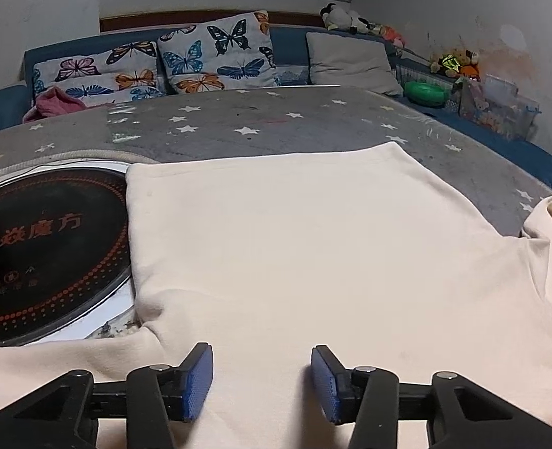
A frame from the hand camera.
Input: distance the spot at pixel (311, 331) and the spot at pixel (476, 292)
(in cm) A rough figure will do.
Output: 12 centimetres
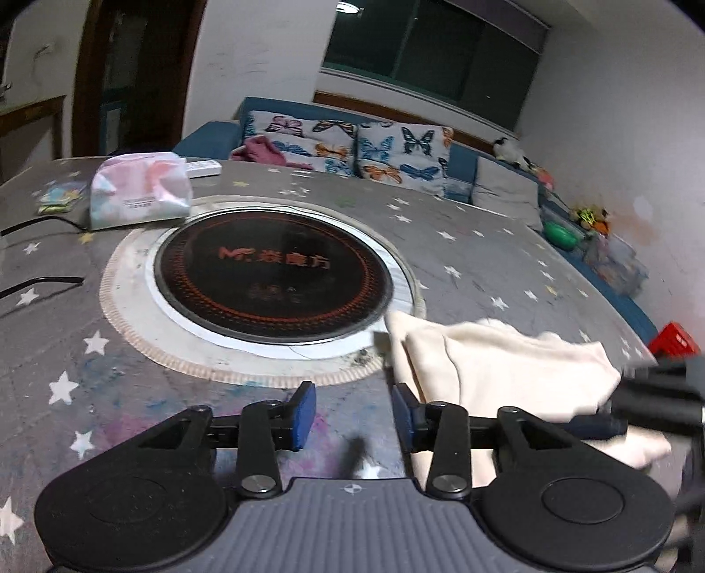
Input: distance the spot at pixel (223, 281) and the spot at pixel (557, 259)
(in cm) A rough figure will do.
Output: 63 centimetres
